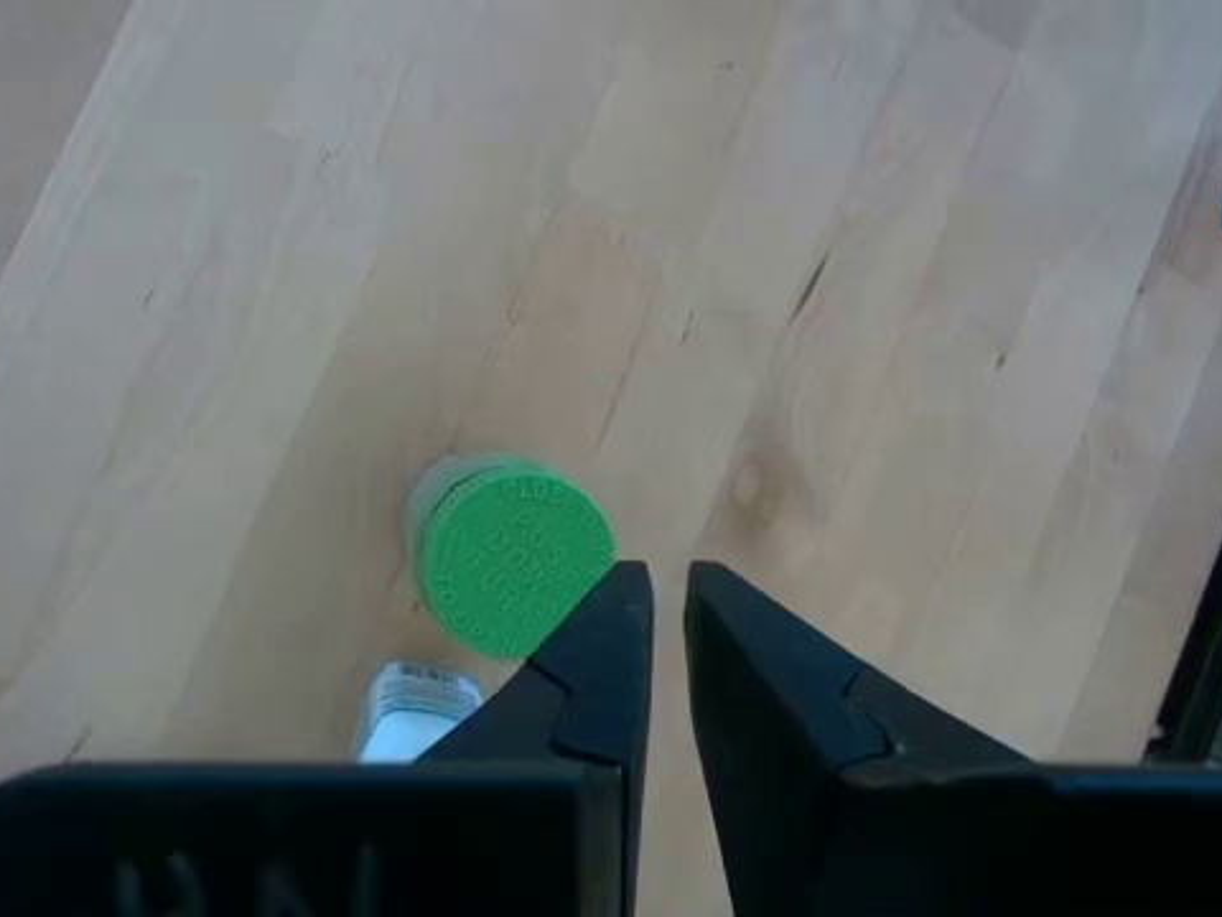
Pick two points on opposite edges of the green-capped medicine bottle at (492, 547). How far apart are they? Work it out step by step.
Actual span ≈ 4.2 cm
Edges: (432, 612), (560, 474)
Span in pixels = sqrt((560 - 432)^2 + (612 - 474)^2) = 188 px
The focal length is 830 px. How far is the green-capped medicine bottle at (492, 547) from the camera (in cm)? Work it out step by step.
Depth = focal length * actual span / span in pixels = 830 * 4.2 / 188 = 18.5 cm
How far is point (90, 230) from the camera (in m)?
0.242
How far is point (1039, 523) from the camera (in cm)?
33.8
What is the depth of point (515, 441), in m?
0.280
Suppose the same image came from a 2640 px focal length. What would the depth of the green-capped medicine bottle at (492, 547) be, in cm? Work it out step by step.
Depth = focal length * actual span / span in pixels = 2640 * 4.2 / 188 = 59.0 cm
